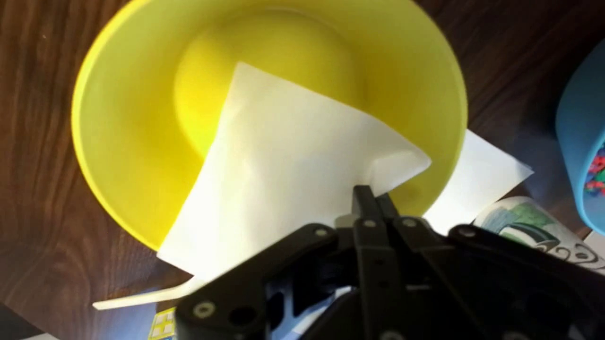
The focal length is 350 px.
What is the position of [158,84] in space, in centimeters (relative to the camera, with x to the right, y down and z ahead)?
(-7.5, -4.5, 17.8)

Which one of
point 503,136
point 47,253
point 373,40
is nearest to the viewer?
point 373,40

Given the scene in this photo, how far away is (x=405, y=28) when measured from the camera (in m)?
0.14

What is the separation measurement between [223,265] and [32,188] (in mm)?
154

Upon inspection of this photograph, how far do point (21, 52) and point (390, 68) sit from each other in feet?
0.63

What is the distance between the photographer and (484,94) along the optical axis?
22.8 centimetres

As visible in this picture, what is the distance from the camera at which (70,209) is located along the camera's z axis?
0.819ft

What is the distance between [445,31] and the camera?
7.84 inches

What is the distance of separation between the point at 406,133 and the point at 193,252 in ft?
0.44

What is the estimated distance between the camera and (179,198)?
20.4cm

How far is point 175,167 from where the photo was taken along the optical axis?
0.21 meters

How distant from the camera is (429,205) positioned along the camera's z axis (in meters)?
0.19

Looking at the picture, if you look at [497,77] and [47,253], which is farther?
[47,253]

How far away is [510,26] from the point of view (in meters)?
0.20

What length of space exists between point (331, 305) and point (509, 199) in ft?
0.85

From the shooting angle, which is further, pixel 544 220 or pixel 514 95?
pixel 544 220

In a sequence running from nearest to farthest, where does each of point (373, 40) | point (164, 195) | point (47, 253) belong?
point (373, 40)
point (164, 195)
point (47, 253)

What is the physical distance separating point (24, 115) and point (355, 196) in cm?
19.6

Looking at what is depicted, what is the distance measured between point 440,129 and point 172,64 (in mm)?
140

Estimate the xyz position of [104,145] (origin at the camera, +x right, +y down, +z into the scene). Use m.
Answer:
(-0.089, -0.012, 0.154)

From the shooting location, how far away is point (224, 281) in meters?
0.10

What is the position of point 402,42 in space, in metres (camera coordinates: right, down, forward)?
(0.042, -0.055, 0.149)
